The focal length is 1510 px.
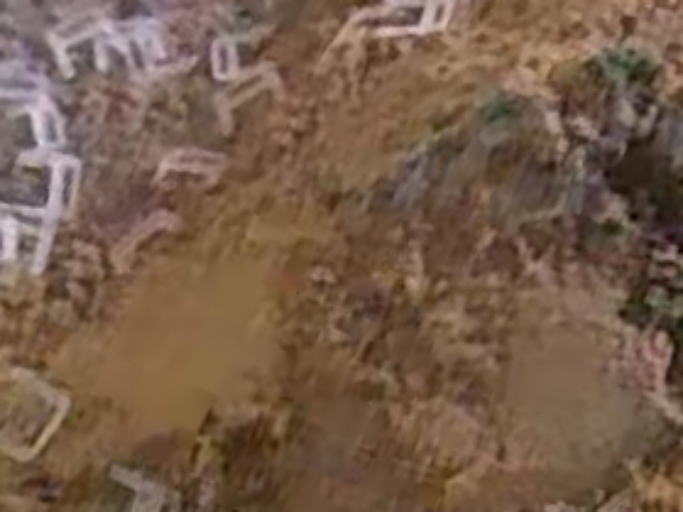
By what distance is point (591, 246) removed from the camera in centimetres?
51.5

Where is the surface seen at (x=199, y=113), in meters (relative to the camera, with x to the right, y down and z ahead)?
(-0.062, -0.062, 0.655)

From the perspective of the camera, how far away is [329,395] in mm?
526

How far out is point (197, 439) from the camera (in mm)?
555

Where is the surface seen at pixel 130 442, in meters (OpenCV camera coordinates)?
(-0.078, 0.069, 0.564)

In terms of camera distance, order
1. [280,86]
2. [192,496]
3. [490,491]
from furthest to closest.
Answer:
[280,86] > [192,496] > [490,491]

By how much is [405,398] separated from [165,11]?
26.0 cm

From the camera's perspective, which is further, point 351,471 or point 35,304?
point 35,304

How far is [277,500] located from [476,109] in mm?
157

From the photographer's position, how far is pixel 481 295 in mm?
510

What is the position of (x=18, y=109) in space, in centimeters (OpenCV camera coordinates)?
(-14.3, -6.5, 66.5)

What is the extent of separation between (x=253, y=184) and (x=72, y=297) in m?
0.09

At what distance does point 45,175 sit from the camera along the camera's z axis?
2.113 feet

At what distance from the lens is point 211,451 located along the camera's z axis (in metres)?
0.55

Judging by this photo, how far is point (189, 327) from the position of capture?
0.56m

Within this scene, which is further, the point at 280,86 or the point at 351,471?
the point at 280,86

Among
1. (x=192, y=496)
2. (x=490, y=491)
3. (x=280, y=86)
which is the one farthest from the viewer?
(x=280, y=86)

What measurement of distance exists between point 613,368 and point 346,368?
0.298 ft

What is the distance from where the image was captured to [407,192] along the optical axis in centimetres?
52.3

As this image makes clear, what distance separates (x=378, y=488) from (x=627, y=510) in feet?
0.28

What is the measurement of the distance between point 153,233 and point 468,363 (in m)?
0.16

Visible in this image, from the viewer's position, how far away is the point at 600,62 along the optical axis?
530 millimetres

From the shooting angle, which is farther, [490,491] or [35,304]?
[35,304]
